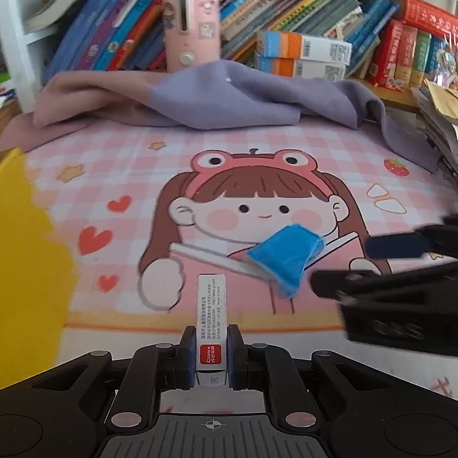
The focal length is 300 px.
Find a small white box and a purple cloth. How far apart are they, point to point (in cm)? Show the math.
Small white box: pixel (211, 316), depth ~ 13.7 cm
Purple cloth: pixel (213, 101), depth ~ 32.8 cm
Offset across the image ~ 22.2 cm
Depth offset = 32.8 - 13.7 = 19.1 cm
Total distance = sqrt(offset across the image**2 + depth offset**2) = sqrt(22.2**2 + 19.1**2) = 29.3 cm
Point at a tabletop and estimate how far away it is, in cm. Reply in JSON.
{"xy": [293, 152], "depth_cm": 32.7}
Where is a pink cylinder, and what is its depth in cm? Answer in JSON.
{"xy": [191, 25], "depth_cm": 31.7}
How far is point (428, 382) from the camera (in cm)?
16.1
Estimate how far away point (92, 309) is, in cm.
20.5
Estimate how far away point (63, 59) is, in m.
0.415
